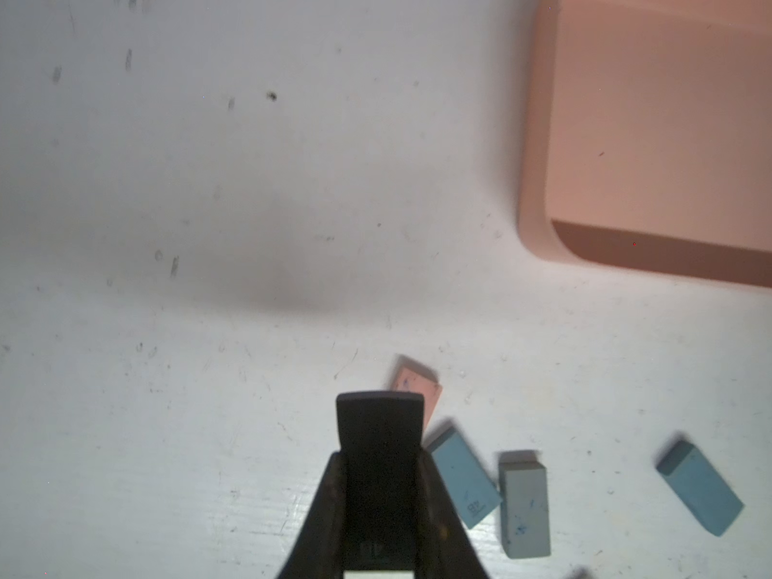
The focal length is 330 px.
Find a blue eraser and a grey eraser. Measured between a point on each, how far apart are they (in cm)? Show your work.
Blue eraser: at (461, 476), depth ≈ 17.8 cm
Grey eraser: at (524, 503), depth ≈ 18.0 cm
Difference across the image ≈ 3.9 cm
Depth difference = 18.0 - 17.8 = 0.2 cm
Straight-line distance = sqrt(difference across the image^2 + depth difference^2) = sqrt(3.9^2 + 0.2^2) = 3.9 cm
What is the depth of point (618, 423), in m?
0.198
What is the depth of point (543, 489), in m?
0.181
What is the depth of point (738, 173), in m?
0.212
